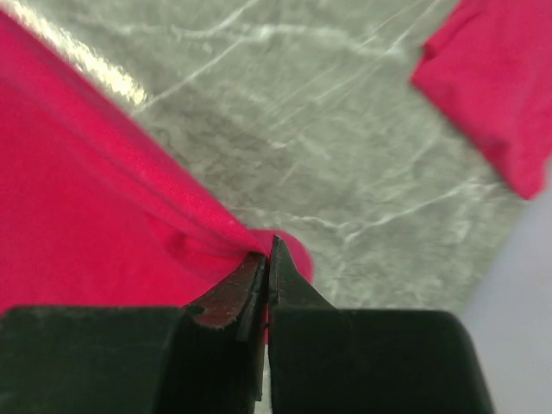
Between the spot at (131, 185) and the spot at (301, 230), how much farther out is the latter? 8.8 cm
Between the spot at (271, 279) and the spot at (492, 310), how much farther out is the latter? 29.5 cm
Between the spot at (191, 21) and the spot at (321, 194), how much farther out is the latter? 4.9 cm
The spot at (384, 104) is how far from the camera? 35.1 cm
